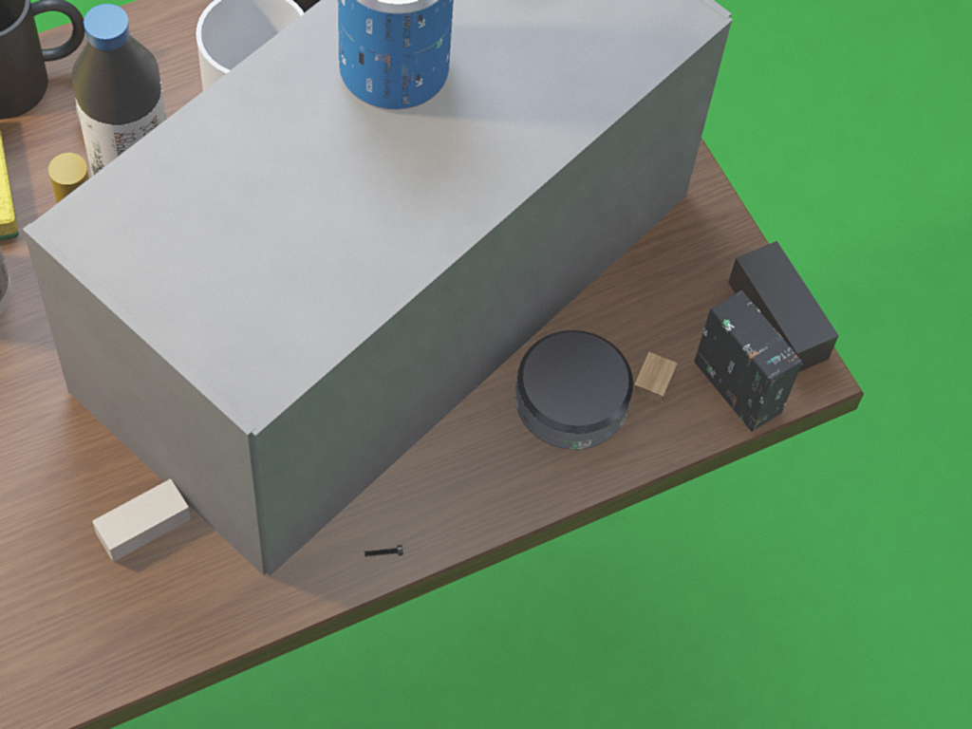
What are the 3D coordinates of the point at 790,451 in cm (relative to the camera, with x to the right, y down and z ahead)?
(37.4, 10.7, 244.5)

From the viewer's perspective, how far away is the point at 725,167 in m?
2.641

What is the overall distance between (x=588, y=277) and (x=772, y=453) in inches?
38.97

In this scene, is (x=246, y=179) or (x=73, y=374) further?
(x=73, y=374)

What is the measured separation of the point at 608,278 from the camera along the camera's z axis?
1.526 metres

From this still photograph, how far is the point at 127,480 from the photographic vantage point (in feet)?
4.669

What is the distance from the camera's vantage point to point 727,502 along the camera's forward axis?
7.897ft

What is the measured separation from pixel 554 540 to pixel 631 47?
1.102 m

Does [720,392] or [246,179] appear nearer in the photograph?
[246,179]

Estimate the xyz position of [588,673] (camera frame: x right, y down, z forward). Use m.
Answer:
(0.118, 0.357, 2.293)

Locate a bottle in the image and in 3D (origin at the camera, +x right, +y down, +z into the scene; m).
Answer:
(115,87), at (-0.261, -0.195, 1.400)

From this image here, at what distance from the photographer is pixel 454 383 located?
4.685 feet

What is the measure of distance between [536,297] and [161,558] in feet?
1.071

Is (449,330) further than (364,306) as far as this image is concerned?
Yes

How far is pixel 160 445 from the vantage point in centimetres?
136.4

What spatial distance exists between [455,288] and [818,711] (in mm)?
1158

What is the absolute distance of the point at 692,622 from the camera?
233.1cm

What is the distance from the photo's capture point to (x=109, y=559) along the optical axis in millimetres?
1394
